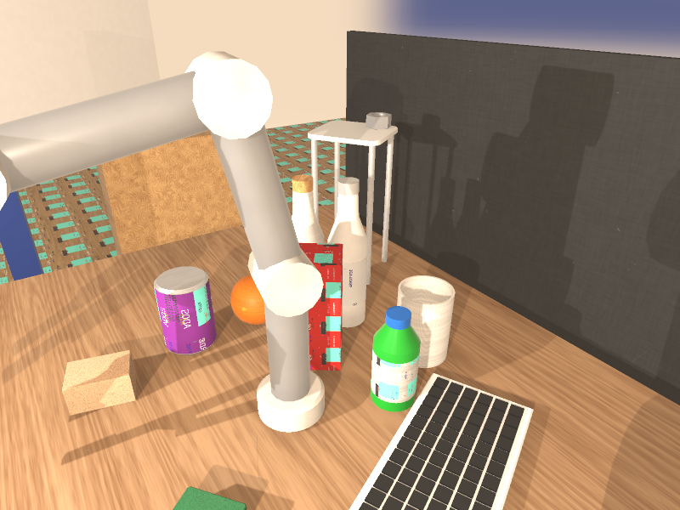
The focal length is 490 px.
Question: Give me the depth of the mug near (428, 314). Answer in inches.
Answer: 25.1 inches

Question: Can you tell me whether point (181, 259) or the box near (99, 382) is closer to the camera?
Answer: the box near (99, 382)

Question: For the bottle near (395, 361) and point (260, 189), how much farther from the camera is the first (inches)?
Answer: 5.0 inches

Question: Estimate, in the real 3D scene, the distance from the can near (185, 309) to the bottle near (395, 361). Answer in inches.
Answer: 11.6 inches

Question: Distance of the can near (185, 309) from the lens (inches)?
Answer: 26.1 inches

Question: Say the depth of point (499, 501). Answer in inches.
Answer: 19.1 inches

